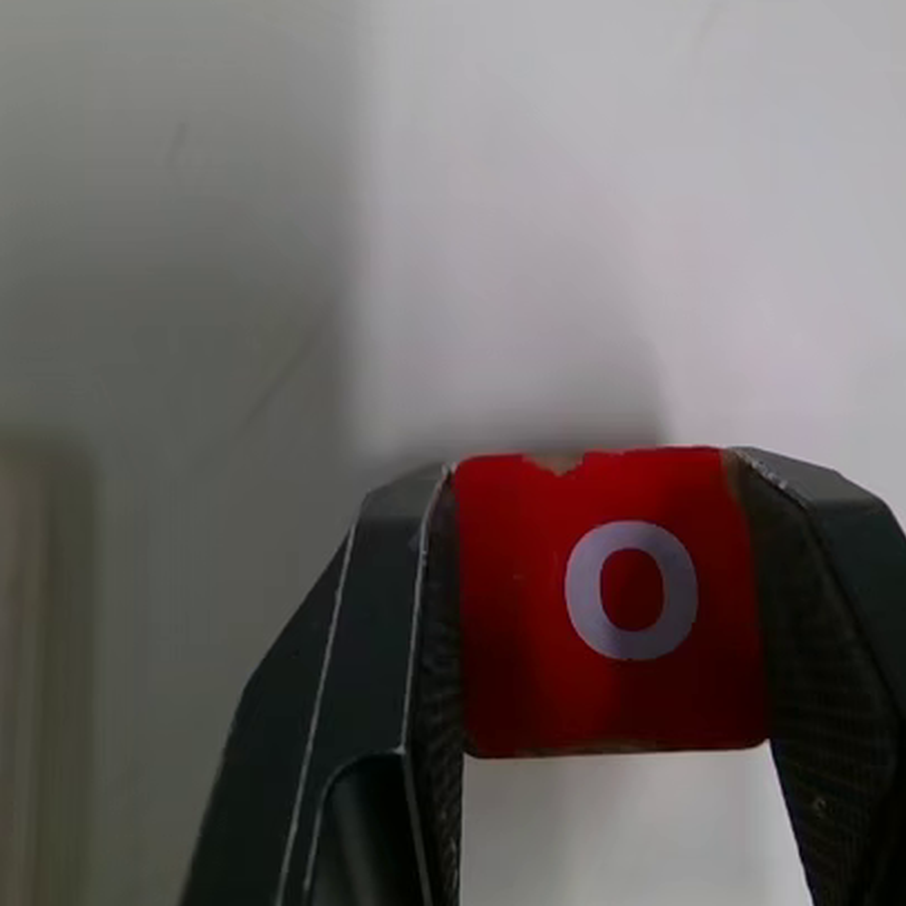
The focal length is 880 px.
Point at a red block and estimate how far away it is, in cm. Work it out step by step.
Position in the image: (605, 561)
Edges: (602, 453), (617, 749)
Apparent size = √((617 - 602)² + (749 - 453)²) = 296 px
True size ≈ 3.0 cm
Distance = focal length × true size / apparent size = 880 × 3.0 / 296 = 8.9 cm
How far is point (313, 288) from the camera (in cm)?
12.2
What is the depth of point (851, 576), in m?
0.067
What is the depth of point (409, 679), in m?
0.063
